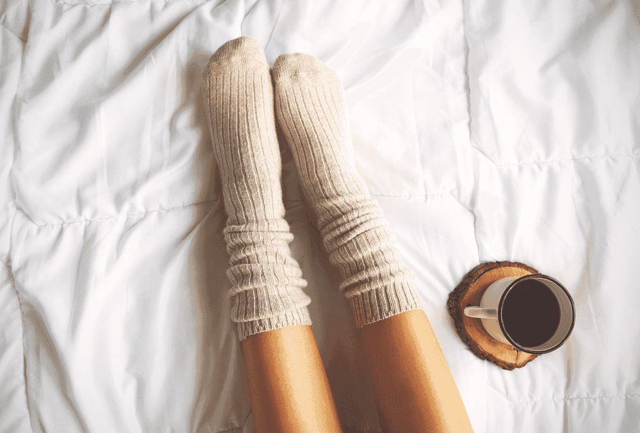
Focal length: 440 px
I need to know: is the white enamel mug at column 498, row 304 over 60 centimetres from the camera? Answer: No
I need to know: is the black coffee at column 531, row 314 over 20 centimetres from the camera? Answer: Yes
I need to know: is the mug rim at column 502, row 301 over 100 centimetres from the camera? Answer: No
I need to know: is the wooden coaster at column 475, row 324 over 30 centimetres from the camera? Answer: Yes
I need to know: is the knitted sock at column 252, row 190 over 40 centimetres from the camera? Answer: Yes
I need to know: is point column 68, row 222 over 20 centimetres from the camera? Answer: Yes
